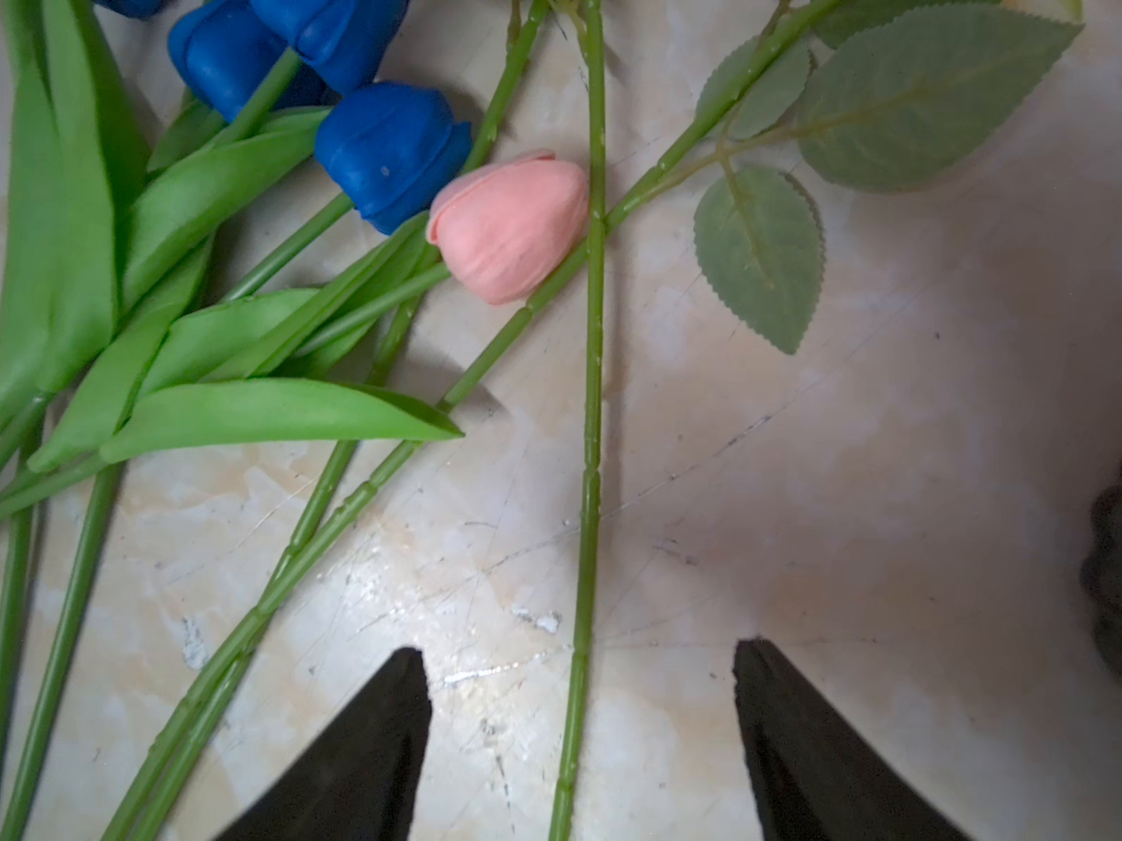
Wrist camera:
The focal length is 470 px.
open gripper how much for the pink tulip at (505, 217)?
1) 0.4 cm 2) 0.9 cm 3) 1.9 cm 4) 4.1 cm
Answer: 4
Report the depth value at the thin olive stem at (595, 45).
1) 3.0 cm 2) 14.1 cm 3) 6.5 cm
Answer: 2
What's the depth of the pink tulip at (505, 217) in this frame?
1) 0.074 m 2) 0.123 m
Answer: 2
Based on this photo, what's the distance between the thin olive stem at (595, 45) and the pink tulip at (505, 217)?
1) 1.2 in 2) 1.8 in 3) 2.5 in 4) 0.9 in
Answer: 3
